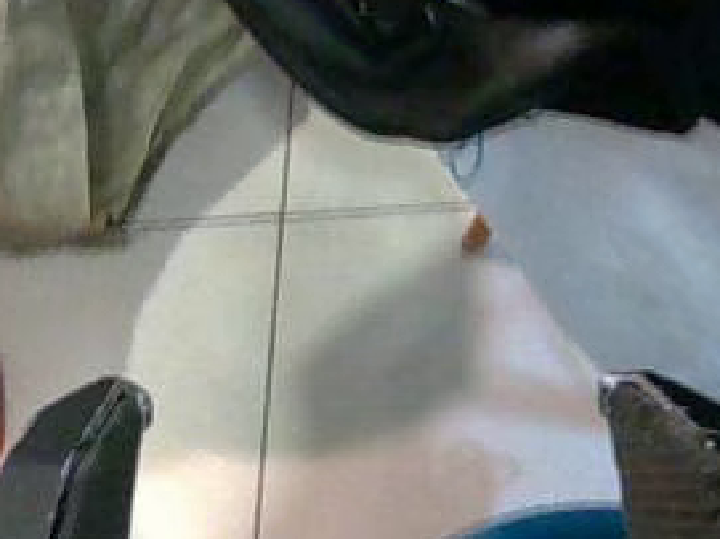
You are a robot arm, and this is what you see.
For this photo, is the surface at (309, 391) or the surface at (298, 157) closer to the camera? the surface at (309, 391)
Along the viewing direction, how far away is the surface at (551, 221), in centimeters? 65.7 cm
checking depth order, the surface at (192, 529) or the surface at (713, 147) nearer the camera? the surface at (713, 147)
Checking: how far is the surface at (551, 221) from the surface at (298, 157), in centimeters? 48.1 cm
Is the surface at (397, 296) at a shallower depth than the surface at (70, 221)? no
